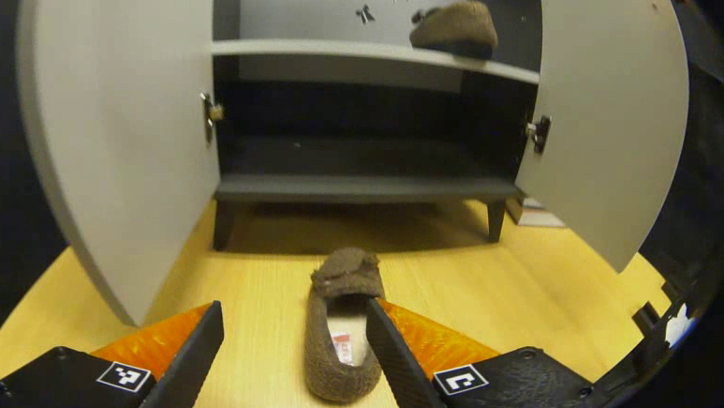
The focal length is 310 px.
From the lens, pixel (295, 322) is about 321 mm away.
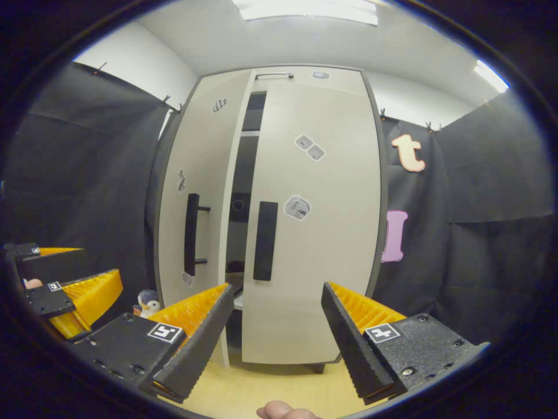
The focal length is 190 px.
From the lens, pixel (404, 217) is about 793 mm away.
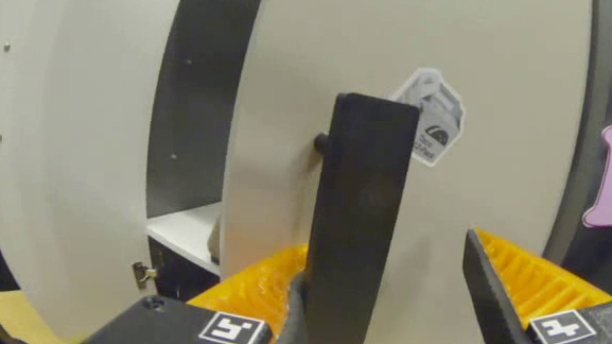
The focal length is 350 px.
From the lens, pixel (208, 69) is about 523 mm away.
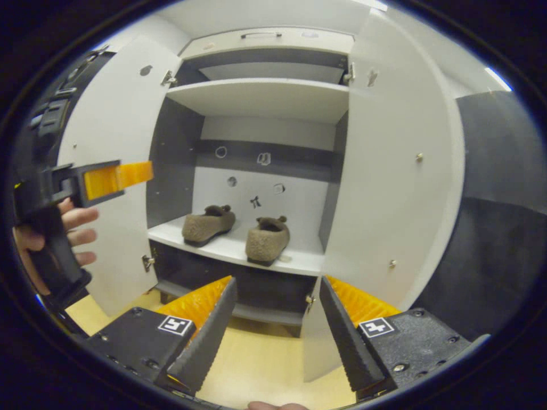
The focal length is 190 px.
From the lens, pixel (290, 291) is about 531 mm away.
